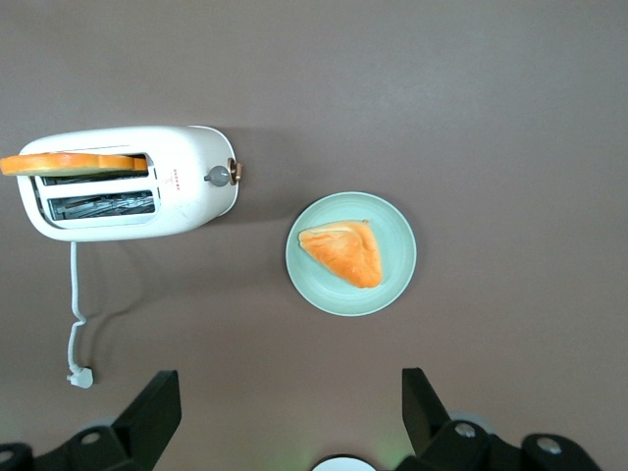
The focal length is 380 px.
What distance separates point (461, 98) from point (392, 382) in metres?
0.471

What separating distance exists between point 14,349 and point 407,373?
0.797 meters

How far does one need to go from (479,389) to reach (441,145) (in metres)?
0.419

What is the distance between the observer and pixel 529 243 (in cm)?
58.7

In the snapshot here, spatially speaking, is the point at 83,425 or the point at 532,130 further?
the point at 83,425

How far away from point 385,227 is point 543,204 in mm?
243

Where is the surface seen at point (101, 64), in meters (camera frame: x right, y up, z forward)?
(-0.320, 0.255, 0.553)

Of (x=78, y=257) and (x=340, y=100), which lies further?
(x=78, y=257)

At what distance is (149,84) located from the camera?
1.826 ft

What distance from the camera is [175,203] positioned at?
431 millimetres

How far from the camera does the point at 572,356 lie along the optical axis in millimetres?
627

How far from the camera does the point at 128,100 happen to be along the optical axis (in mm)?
563

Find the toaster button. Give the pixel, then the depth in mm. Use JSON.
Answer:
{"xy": [218, 177], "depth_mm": 440}

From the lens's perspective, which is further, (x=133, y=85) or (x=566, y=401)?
(x=566, y=401)

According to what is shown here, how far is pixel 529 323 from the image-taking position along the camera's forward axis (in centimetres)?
61.7

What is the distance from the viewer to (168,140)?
417mm

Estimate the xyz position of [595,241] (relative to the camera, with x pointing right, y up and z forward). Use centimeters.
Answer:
(43.0, -0.9, 58.1)

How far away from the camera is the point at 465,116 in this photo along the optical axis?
54.7 centimetres
